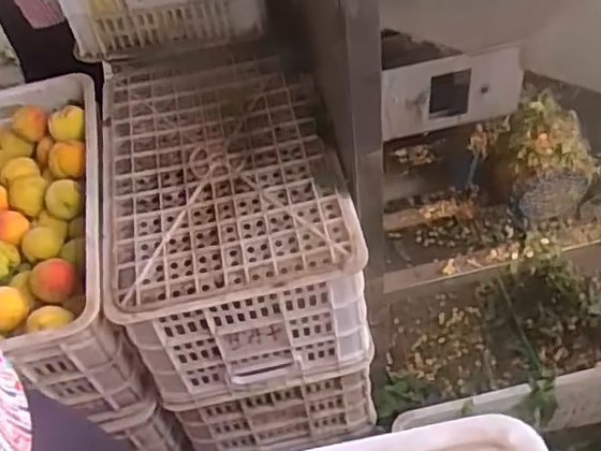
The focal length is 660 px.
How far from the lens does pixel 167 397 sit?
102.8cm

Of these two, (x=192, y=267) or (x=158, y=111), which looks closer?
(x=192, y=267)

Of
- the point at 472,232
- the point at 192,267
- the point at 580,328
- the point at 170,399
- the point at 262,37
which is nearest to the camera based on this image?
the point at 192,267

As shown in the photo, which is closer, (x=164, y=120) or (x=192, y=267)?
(x=192, y=267)

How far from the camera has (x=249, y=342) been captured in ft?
3.076

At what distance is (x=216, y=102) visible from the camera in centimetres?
108.6

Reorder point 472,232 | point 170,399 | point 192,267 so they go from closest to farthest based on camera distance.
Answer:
point 192,267
point 170,399
point 472,232

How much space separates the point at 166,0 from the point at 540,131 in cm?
63.9

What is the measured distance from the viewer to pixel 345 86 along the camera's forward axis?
1.155 metres

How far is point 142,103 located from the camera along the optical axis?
3.488 ft

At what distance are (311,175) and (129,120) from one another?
30.6 cm

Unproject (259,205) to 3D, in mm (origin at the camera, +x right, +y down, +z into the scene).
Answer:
(-58, -28, 938)

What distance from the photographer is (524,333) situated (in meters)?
1.507

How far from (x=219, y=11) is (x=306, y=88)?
222 mm

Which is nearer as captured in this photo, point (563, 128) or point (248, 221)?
point (248, 221)

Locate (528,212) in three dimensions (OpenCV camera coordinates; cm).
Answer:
(40.2, -2.4, 116.3)

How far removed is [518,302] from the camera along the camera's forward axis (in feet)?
5.289

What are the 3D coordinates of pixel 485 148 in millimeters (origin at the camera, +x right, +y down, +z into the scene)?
(326, -135, 1165)

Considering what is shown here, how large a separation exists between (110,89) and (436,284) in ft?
2.088

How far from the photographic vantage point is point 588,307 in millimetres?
1553

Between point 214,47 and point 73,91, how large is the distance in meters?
0.247

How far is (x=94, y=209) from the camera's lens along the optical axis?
3.223 feet

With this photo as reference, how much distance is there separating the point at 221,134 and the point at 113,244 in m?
0.241
